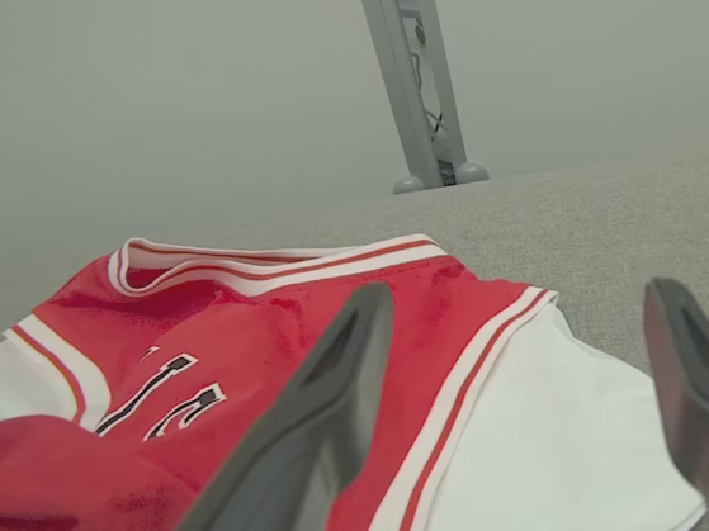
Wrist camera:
3D distance between the spot at pixel [147, 431] and the spot at pixel [448, 31] (meters) = 0.539
depth at the spot at pixel [351, 421] (meters) = 0.086
the spot at pixel [448, 31] or the spot at pixel [495, 359] in front = spot at pixel [495, 359]
the spot at pixel [351, 421] / the spot at pixel [390, 69] distance (meters) = 0.646
closer to camera (the spot at pixel [390, 69] vs the spot at pixel [575, 467]) = spot at pixel [575, 467]
